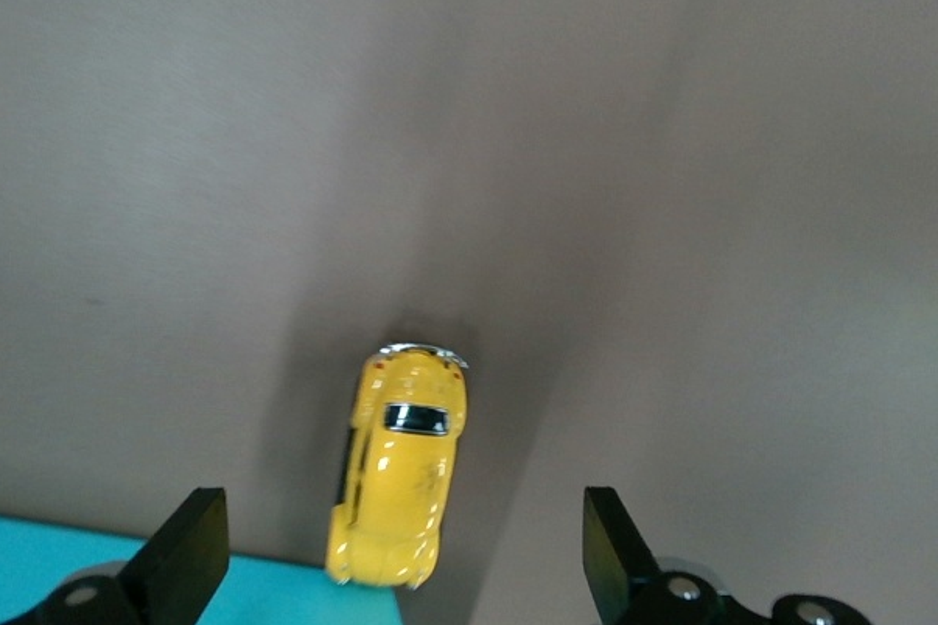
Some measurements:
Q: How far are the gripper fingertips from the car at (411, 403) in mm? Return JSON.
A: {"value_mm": 62}
